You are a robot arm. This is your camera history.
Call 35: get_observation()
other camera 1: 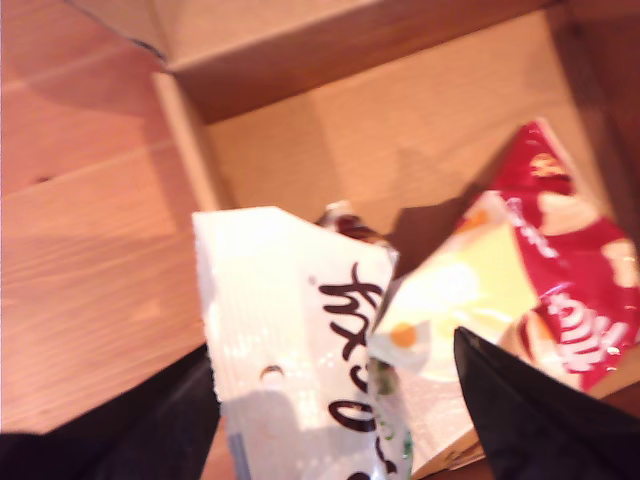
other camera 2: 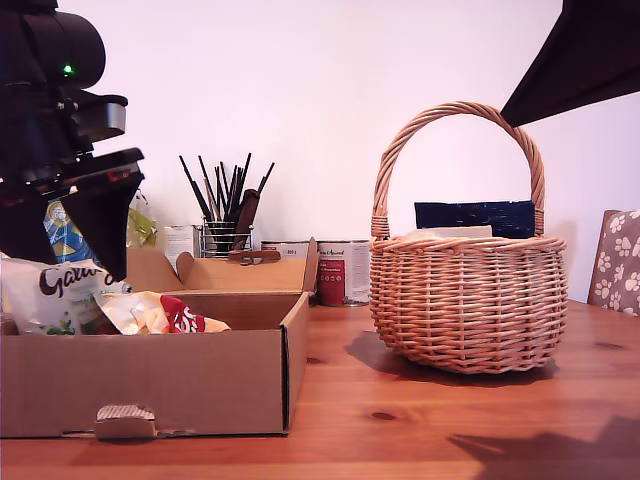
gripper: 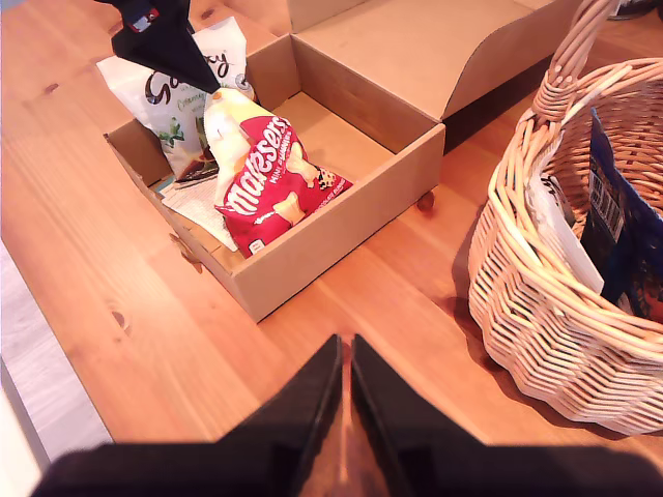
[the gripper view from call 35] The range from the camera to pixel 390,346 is 33.8 cm.
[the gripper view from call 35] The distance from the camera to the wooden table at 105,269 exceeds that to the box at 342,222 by 5.7 cm.
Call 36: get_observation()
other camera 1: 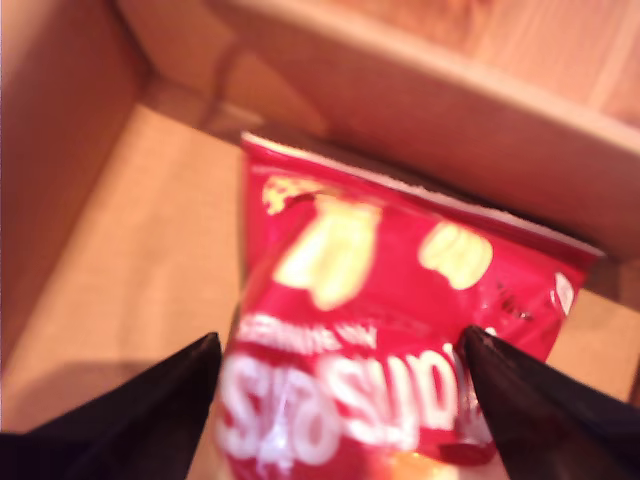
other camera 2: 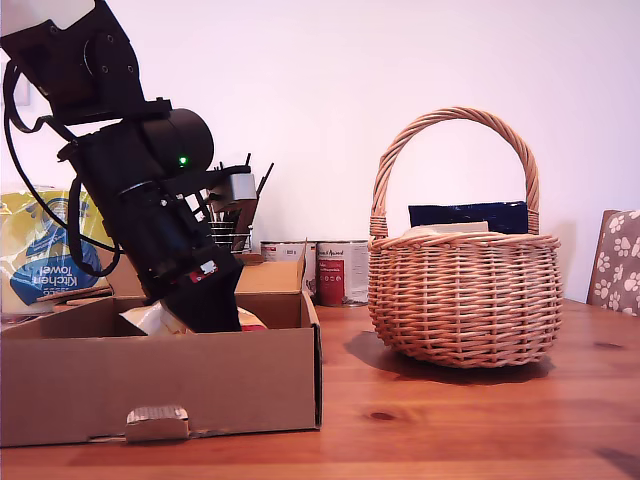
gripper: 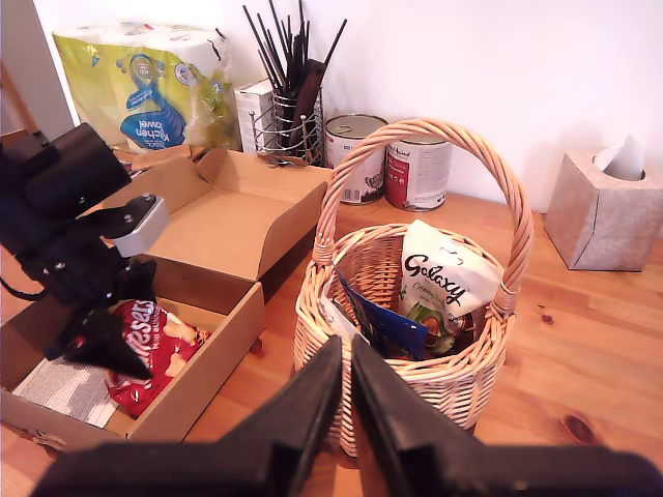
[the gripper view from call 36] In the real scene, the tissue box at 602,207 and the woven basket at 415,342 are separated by 39.1 cm, point to point.
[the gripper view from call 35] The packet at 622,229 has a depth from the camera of 22.4 cm.
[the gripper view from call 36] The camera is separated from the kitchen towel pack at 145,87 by 82.7 cm.
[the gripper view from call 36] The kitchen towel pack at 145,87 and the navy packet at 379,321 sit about 68.8 cm from each other.
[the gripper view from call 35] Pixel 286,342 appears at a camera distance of 34.9 cm.
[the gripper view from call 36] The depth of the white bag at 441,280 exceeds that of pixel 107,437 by 8.3 cm.
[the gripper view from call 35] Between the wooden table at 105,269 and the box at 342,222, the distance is 21.4 cm.
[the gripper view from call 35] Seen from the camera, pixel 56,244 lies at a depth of 42.8 cm.
